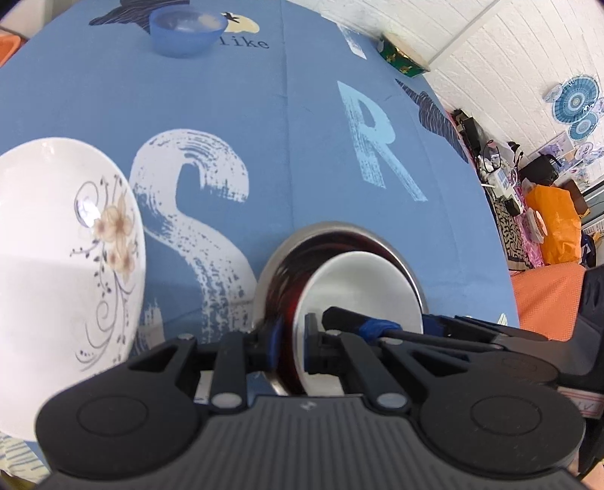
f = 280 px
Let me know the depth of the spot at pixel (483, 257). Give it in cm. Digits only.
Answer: 40
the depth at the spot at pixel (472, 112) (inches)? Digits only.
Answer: 34
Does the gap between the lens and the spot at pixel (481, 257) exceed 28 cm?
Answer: Yep.
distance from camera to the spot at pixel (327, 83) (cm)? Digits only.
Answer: 37
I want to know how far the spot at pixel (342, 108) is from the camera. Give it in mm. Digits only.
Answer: 352
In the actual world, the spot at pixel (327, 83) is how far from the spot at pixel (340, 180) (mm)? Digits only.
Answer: 191
